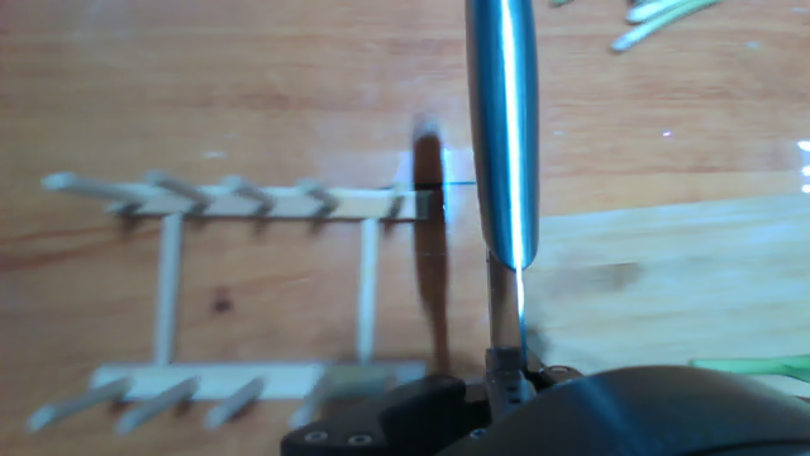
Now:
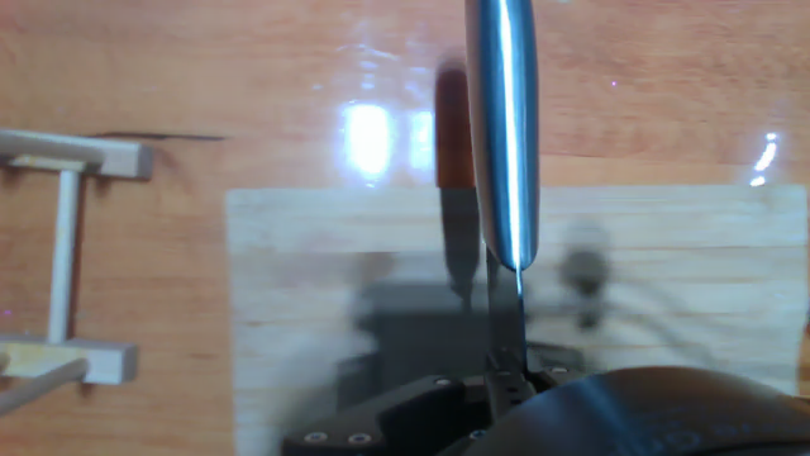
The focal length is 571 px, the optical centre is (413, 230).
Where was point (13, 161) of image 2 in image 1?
[329, 214]
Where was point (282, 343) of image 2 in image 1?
[557, 348]
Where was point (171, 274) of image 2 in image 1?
[449, 298]
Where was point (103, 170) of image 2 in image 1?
[399, 215]
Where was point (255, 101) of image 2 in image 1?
hidden
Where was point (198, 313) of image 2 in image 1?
[474, 329]
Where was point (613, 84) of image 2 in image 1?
[799, 110]
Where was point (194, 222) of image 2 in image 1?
[464, 253]
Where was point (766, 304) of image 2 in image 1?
out of view
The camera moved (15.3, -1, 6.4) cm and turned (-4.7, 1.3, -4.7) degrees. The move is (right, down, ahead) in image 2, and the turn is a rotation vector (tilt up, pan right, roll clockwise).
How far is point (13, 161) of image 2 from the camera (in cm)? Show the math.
Match in image 1: (329, 214)
Lens distortion: small
With the camera's turn undone = (329, 214) rotated by (4.7, -1.3, 4.7) degrees = (319, 159)
Shift in x = 319 - 13 = 306 px
Pixels from centre = 319 - 413 = -94 px
Depth = (focal length * move right - pixels from centre * move ahead) / shift = (571 * 15.3 - (-94) * 6.4) / 306 = (8736.3 - (-601.6)) / 306 = 9337.9 / 306 = 30.5 cm
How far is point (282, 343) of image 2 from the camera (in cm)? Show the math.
Match in image 1: (557, 348)
Lens distortion: small
With the camera's turn undone = (557, 348) rotated by (4.7, -1.3, 4.7) degrees = (533, 310)
Shift in x = 533 - 282 = 251 px
Pixels from centre = 533 - 413 = 120 px
Depth = (focal length * move right - pixels from centre * move ahead) / shift = (571 * 15.3 - 120 * 6.4) / 251 = (8736.3 - 768) / 251 = 7968.3 / 251 = 31.7 cm
